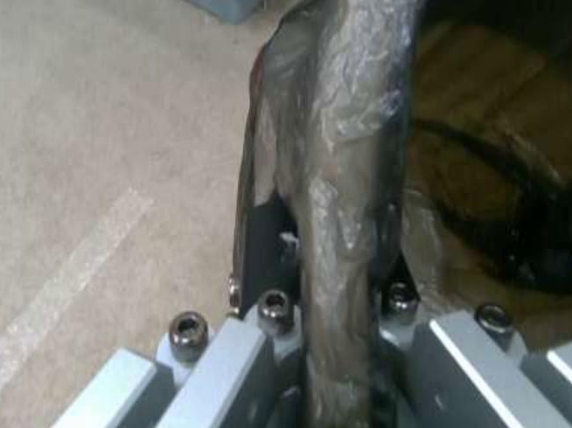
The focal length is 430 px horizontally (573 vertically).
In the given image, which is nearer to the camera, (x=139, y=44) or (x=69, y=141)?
(x=69, y=141)

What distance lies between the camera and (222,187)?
0.61 m

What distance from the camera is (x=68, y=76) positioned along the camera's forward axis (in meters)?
0.70

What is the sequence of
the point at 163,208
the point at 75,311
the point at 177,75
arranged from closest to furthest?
the point at 75,311, the point at 163,208, the point at 177,75

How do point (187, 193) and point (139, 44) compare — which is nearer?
point (187, 193)

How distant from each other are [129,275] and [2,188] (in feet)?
0.74

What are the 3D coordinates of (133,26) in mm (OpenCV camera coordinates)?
(-285, -263, 783)

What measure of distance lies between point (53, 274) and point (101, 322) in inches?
3.39

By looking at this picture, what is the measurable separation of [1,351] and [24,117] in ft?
1.01

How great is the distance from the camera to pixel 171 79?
718mm

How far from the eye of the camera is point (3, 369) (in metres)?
0.45

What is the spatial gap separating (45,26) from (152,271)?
0.48 meters

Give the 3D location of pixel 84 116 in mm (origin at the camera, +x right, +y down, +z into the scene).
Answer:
(-319, -116, 660)

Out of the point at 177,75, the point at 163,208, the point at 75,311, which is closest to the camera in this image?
the point at 75,311

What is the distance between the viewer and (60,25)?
2.531 feet

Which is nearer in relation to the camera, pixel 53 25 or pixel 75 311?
pixel 75 311

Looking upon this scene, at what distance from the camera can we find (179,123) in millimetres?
667

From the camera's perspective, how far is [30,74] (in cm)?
69.9

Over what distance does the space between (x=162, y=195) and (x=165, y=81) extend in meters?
0.19

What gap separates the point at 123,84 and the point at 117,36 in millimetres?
110

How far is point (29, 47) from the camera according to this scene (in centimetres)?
73.3

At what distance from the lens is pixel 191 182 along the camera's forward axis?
2.004ft

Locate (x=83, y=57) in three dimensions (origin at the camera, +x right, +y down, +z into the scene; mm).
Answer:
(-356, -207, 731)
